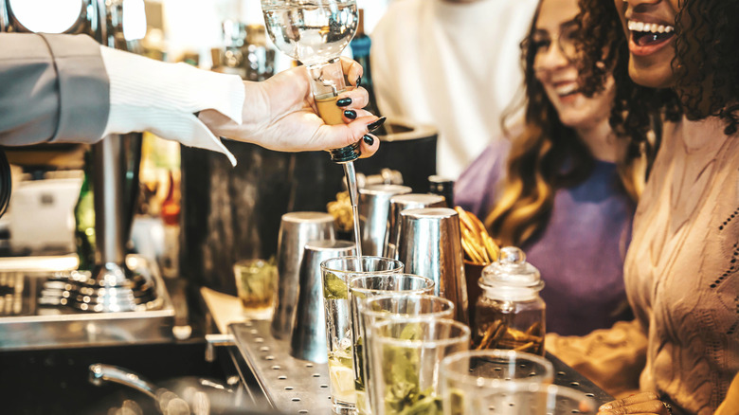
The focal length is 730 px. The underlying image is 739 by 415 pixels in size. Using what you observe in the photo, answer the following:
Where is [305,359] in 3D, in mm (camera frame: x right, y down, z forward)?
(-105, 249, 1190)

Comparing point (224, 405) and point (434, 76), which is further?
point (434, 76)

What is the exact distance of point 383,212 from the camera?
138 centimetres

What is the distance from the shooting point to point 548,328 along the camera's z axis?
6.76 feet

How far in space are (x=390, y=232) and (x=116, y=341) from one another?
77cm

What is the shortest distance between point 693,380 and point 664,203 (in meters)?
0.36

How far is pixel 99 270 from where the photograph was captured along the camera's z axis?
5.88 feet

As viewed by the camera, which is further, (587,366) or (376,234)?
(587,366)

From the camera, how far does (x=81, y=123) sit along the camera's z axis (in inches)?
40.4

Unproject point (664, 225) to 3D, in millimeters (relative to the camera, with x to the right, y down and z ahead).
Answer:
(604, 38, 1486)

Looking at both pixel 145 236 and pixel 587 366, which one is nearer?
pixel 587 366

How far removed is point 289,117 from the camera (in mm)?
1229

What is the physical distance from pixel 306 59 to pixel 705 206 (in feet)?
2.68

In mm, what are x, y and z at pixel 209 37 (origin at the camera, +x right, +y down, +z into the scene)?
(-1180, -1257, 5367)

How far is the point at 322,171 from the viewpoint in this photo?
1826 millimetres

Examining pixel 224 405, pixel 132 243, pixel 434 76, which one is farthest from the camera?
pixel 434 76

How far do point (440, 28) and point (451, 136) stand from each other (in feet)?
1.31

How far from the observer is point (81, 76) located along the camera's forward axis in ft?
3.27

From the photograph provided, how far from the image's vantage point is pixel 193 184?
200 centimetres

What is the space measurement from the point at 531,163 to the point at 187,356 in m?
1.13

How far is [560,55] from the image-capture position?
79.4 inches

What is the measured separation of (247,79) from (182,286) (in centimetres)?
61

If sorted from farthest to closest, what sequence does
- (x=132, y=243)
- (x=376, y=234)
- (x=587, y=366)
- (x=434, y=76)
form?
(x=434, y=76)
(x=132, y=243)
(x=587, y=366)
(x=376, y=234)
